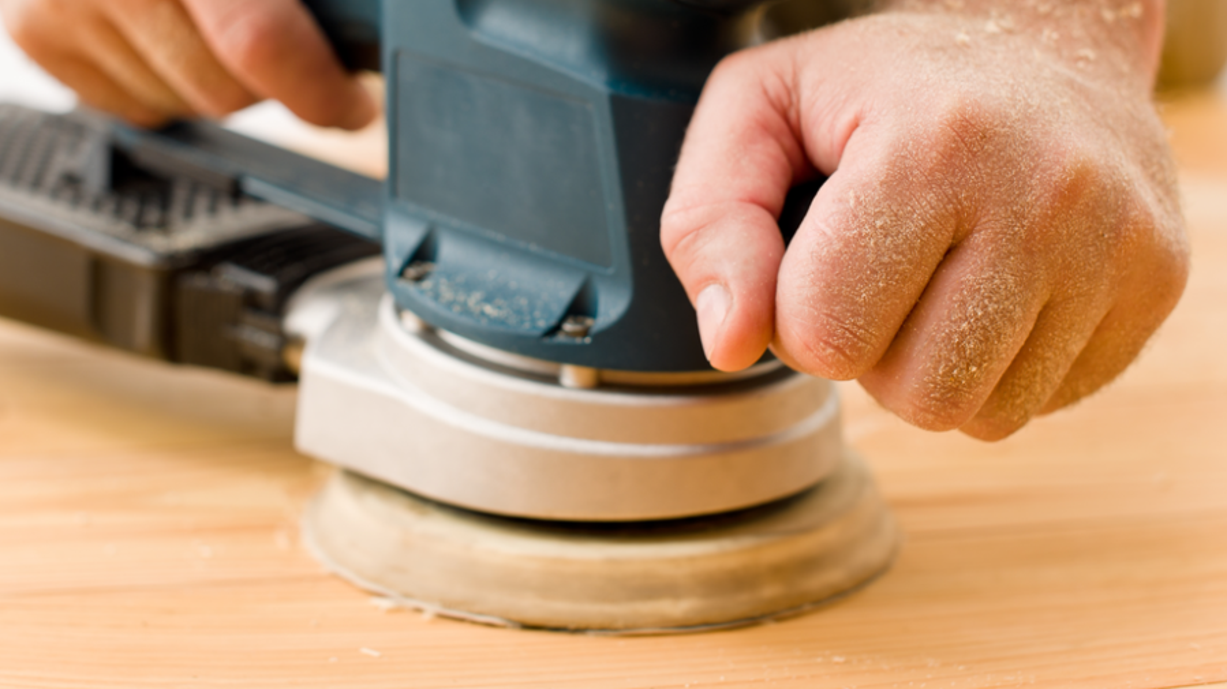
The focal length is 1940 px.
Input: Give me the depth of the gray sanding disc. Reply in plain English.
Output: 0.401 metres or so.
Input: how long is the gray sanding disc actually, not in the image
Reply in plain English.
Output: Somewhere around 0.121 metres.
